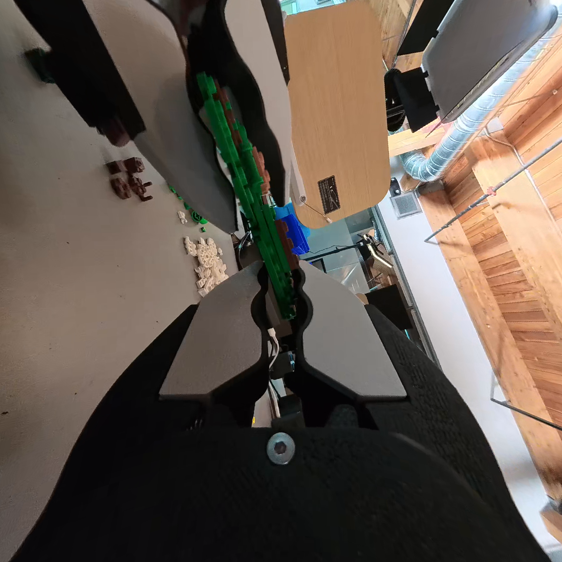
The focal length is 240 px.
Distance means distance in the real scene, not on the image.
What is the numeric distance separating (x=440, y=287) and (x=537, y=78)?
96.84 inches

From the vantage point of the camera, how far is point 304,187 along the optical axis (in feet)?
1.578

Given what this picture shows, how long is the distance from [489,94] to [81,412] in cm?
284.6

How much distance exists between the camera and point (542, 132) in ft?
7.495

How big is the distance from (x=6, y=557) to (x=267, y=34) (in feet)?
0.721

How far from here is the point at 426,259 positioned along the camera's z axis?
3.775 m

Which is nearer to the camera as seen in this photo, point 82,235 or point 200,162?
point 200,162

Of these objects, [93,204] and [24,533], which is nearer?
[24,533]

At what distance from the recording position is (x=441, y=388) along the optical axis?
2.57 inches

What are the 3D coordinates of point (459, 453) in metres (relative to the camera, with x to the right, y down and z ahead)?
(0.039, 0.037, 0.053)

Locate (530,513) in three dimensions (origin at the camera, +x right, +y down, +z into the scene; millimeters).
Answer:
(3178, 2947, 3097)

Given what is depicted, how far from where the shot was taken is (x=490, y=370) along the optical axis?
133.98 inches

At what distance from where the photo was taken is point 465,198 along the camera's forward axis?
3.460m

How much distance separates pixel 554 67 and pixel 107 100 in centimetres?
359.6

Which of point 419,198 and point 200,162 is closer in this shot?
point 200,162

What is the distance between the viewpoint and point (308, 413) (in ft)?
1.262

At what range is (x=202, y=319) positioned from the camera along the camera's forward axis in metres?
0.088
